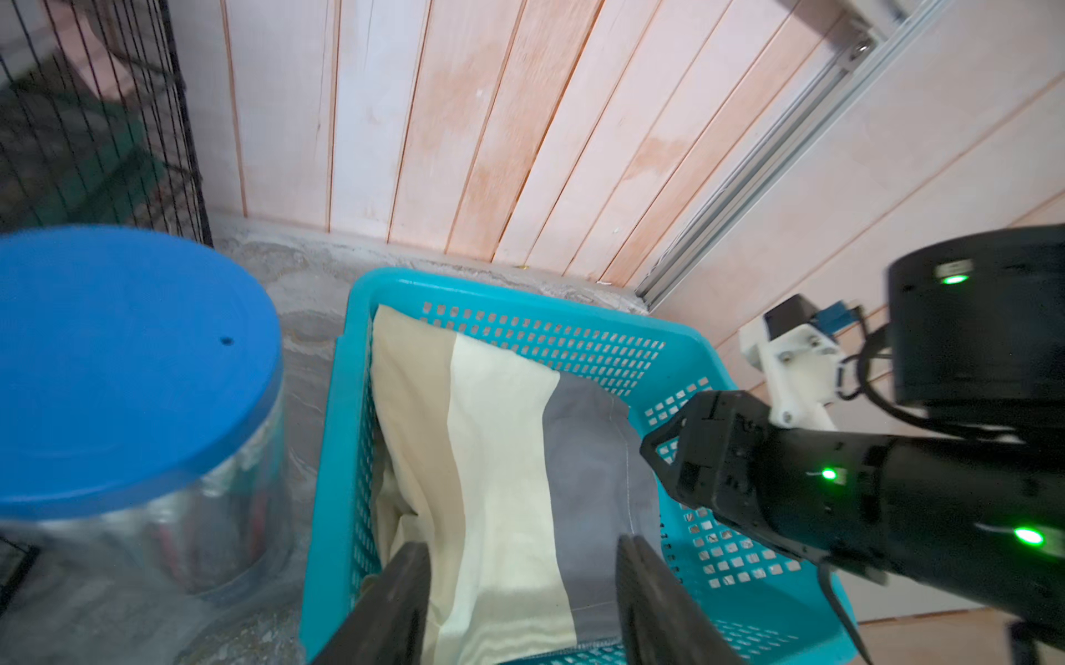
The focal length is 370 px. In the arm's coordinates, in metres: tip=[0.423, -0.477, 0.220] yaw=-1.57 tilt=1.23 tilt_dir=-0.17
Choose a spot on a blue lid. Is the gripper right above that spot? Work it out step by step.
Blue lid: pixel (127, 356)
Where the gripper would land: (519, 551)
Error right in the picture ≈ -0.100 m
Error up in the picture ≈ 0.029 m
Picture right, in the arm's axes = (cos(yaw), sin(yaw)) = (cos(-1.57), sin(-1.57)) = (0.001, -1.000)
Picture up, in the arm's axes = (-sin(yaw), cos(yaw)) = (1.000, 0.001)
Move = error right × picture right + error up × picture up = -0.100 × (0.001, -1.000) + 0.029 × (1.000, 0.001) = (0.029, 0.100) m
New position = tip + move = (0.423, -0.477) + (0.029, 0.100) = (0.452, -0.377) m
Distance to move = √(0.029² + 0.100²) = 0.104 m
Lined up (within 0.02 m)? 0.104 ≥ 0.02, so no
